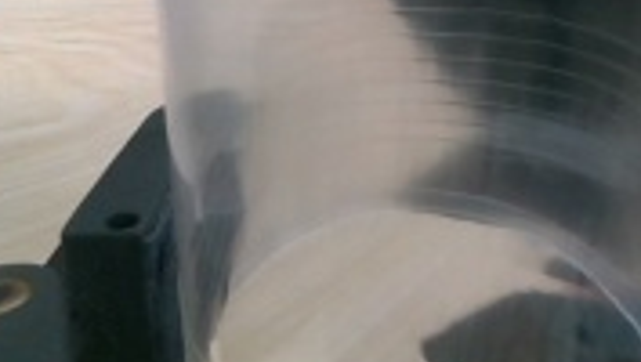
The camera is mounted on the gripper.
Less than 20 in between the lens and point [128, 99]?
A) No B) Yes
B
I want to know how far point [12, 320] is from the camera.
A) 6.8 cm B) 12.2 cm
A
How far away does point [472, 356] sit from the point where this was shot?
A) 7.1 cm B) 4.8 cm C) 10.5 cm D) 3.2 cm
A
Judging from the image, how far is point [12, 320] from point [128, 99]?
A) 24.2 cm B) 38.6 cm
A
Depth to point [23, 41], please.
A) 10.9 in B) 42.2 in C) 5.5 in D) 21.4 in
A
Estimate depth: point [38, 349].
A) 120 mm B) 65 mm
B
